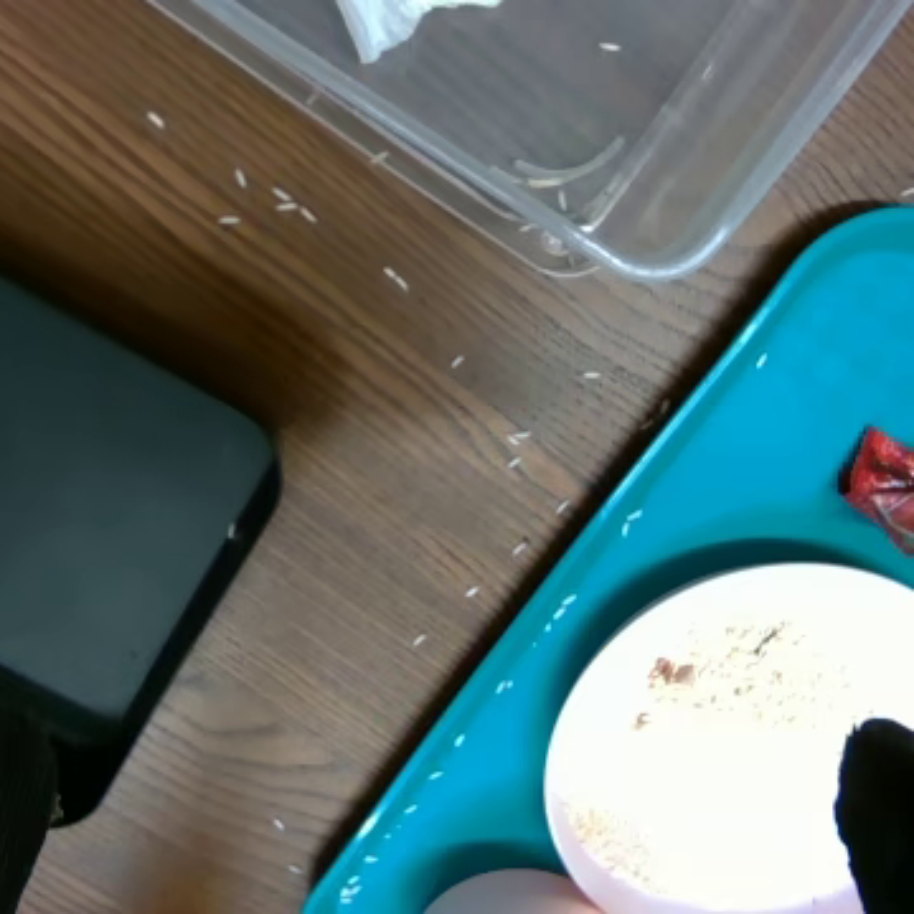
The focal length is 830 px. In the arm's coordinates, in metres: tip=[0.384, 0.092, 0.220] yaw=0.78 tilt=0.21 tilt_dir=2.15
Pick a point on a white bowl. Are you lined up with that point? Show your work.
White bowl: pixel (912, 658)
Where the gripper would land: (422, 402)
Offset right in the image ≈ 0.196 m
Offset up in the image ≈ -0.101 m
Image right, in the arm's axes = (cos(yaw), sin(yaw)) = (cos(0.78), sin(0.78)) = (0.711, 0.703)
Image up, in the arm's axes = (-sin(yaw), cos(yaw)) = (-0.703, 0.711)
Move = offset right × image right + offset up × image up = 0.196 × (0.711, 0.703) + (-0.101) × (-0.703, 0.711) = (0.210, 0.066) m
Goal = tip + move = (0.384, 0.092) + (0.210, 0.066) = (0.594, 0.158) m
Distance to move = √(0.210² + 0.066²) = 0.220 m
Lined up (within 0.02 m)? 0.220 ≥ 0.02, so no
